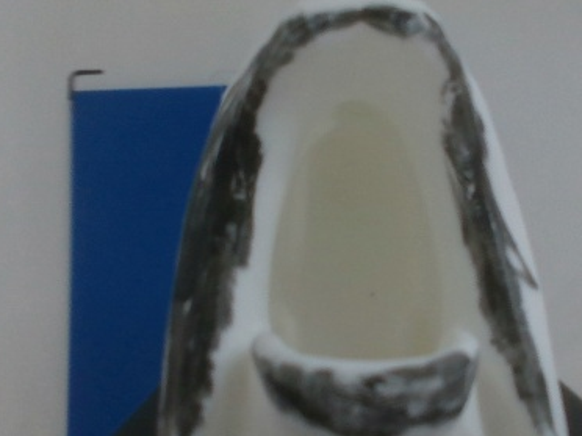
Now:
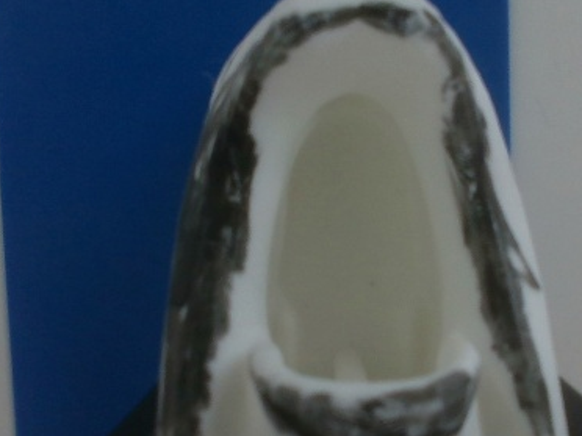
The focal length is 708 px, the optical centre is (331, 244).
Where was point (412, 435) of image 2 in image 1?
moved
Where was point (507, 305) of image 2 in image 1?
on the gripper
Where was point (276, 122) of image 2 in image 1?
moved
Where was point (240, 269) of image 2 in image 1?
moved
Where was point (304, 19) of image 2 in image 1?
moved
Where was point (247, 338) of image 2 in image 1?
moved
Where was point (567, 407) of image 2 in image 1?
on the gripper
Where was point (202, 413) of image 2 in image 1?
on the gripper
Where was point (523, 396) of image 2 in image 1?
on the gripper
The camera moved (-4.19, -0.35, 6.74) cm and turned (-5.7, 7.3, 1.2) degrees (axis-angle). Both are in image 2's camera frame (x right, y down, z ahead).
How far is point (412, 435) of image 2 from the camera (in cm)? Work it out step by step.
In image 1: it moved, so can't triangulate
Estimated depth ≈ 7.6 cm
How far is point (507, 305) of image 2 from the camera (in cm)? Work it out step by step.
In image 1: it moves with the camera, so can't triangulate
Estimated depth ≈ 11.8 cm
